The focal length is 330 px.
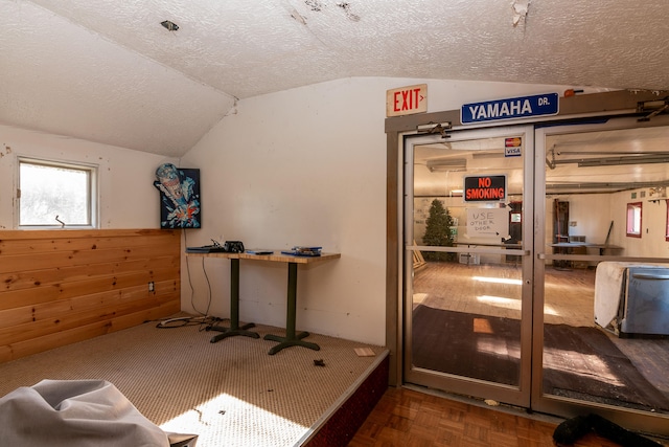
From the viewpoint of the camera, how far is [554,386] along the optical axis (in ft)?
8.29

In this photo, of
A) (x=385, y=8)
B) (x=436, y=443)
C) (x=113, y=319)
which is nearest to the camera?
(x=385, y=8)

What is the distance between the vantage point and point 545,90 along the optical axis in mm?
2332

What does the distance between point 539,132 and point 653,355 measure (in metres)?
2.22

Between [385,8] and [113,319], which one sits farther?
[113,319]

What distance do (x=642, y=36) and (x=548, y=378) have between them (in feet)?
7.80

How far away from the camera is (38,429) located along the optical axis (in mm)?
891

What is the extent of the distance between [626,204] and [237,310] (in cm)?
321

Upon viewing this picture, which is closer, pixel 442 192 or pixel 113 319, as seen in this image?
pixel 442 192

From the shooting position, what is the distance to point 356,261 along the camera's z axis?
2.99 m

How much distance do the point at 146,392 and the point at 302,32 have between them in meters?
2.57

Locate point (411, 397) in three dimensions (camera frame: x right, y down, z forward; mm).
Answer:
(601, 1358, 2600)

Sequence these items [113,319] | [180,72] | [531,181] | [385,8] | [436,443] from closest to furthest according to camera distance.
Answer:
[385,8] → [436,443] → [531,181] → [180,72] → [113,319]

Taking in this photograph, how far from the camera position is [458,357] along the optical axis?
9.84 ft

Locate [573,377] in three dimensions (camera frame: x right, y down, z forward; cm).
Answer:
(190, 122, 264)

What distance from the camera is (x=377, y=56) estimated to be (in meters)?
2.39

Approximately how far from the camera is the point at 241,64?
2.71 meters

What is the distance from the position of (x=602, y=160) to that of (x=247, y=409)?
2.84 m

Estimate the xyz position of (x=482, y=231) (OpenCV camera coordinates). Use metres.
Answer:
(1.14, 0.06, 2.57)

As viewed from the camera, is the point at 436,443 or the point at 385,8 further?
the point at 436,443

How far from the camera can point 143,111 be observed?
10.2ft

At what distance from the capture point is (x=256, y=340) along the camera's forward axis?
3078 mm

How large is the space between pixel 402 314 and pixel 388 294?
210 mm
